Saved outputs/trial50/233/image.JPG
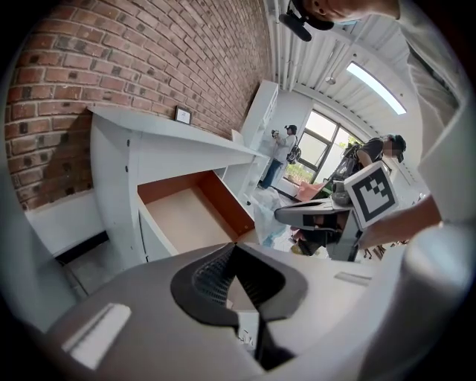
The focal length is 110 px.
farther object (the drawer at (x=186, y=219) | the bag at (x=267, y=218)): drawer
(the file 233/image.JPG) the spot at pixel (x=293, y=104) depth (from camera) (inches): 91.7
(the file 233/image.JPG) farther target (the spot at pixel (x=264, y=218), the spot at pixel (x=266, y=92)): spot at pixel (x=266, y=92)
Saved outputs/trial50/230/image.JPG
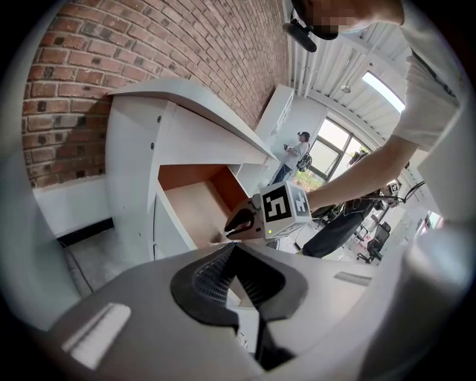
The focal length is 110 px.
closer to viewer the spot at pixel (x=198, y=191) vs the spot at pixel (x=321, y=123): spot at pixel (x=198, y=191)
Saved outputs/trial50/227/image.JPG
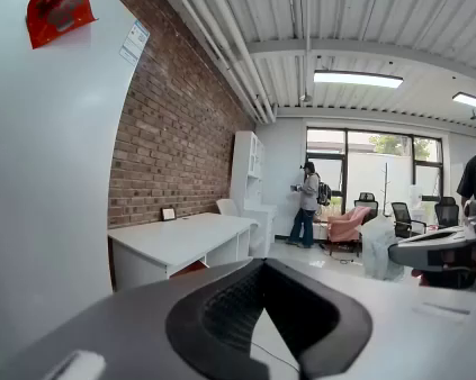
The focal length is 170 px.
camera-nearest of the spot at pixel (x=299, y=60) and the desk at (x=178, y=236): desk at (x=178, y=236)
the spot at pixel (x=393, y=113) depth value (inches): 105.8
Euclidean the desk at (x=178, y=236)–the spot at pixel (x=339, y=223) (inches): 106.5
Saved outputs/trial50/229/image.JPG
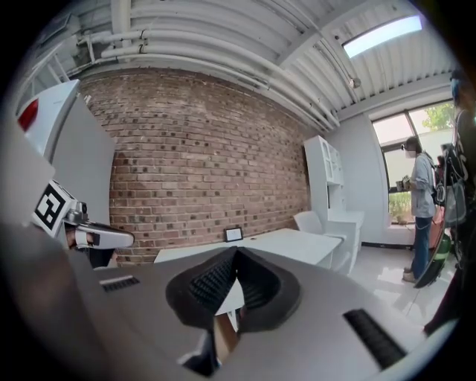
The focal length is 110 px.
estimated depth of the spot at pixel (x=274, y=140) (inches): 50.4
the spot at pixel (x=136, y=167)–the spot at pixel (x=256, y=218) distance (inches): 43.3
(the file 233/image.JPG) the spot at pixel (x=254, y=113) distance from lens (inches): 61.3
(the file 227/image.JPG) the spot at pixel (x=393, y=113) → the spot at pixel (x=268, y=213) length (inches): 146.7
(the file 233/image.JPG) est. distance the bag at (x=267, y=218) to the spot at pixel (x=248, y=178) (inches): 41.1
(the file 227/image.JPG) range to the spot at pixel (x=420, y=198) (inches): 91.2
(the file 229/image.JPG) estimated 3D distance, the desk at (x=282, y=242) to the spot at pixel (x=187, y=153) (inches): 40.4
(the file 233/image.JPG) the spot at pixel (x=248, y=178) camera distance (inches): 47.7
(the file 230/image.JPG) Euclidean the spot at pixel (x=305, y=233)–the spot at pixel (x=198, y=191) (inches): 82.8
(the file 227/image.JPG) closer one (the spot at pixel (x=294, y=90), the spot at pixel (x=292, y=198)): spot at pixel (x=294, y=90)
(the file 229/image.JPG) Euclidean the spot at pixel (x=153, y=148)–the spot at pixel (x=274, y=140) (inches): 49.5
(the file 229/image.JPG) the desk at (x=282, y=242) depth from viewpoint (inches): 32.0
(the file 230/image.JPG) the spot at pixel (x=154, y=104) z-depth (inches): 3.7
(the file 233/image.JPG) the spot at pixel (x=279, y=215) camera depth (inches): 7.3
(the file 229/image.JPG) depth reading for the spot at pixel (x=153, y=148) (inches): 27.5
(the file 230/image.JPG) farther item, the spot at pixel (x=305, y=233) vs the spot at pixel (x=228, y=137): spot at pixel (x=305, y=233)
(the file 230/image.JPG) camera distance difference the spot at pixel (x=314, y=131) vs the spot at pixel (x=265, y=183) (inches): 32.6
